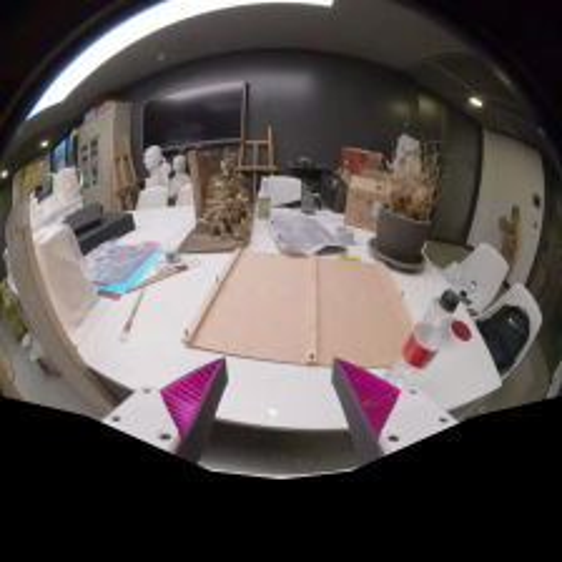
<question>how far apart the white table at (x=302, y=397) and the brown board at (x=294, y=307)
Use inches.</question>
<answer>9.9 inches</answer>
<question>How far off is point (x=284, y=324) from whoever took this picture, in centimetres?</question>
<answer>51.4 centimetres</answer>
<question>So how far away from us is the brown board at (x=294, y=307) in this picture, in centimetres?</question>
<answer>56.7 centimetres</answer>
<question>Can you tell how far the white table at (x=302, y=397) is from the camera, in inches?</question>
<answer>14.2 inches</answer>
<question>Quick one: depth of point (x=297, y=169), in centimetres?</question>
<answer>232.1 centimetres</answer>
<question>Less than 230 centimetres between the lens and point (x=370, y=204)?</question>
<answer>yes</answer>
